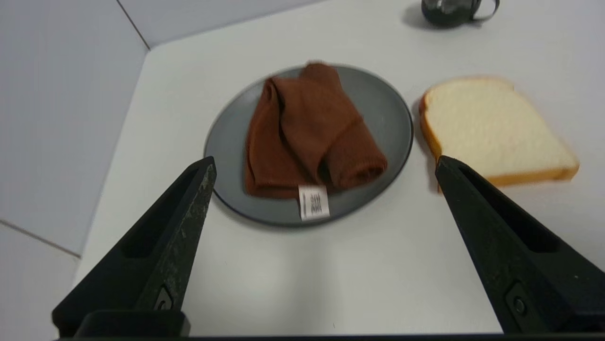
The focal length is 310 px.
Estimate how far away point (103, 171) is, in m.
0.383
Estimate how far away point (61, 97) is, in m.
0.342
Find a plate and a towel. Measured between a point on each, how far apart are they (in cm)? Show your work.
Plate: pixel (376, 100), depth: about 34.5 cm
Towel: pixel (312, 147), depth: about 28.5 cm
Gap in the image plane: about 9.5 cm
Depth gap = 34.5 - 28.5 = 6.0 cm
Straight-line distance = sqrt(gap in the image plane^2 + depth gap^2) = sqrt(9.5^2 + 6.0^2) = 11.2 cm
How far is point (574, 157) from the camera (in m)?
0.253
